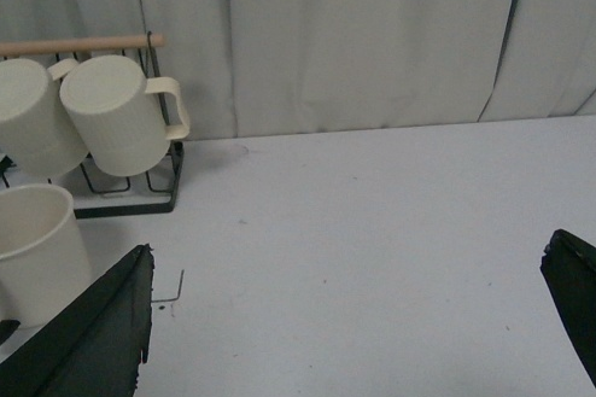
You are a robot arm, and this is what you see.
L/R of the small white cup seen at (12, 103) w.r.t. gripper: Left.
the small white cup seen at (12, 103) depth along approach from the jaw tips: 30.4cm.
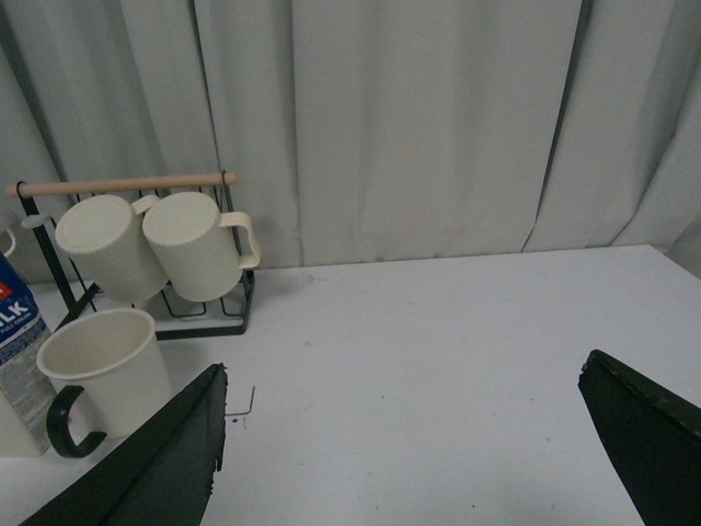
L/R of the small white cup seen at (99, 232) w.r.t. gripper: Left.
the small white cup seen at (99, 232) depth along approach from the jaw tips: 30.7cm.
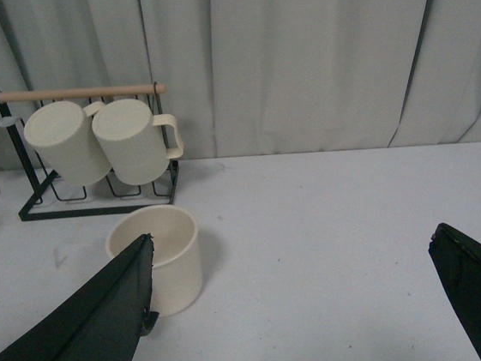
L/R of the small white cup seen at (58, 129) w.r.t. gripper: Left.
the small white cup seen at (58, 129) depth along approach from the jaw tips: 31.0cm.
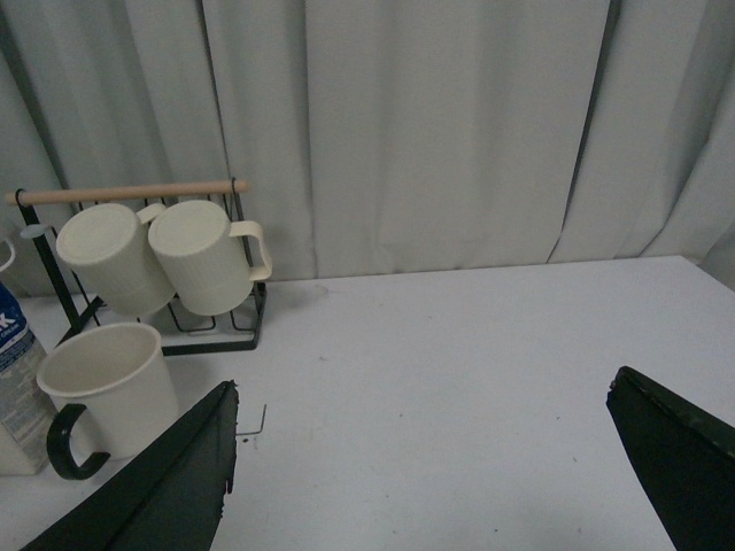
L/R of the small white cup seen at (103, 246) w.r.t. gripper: Left.
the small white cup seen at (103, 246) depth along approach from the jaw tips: 30.4cm.
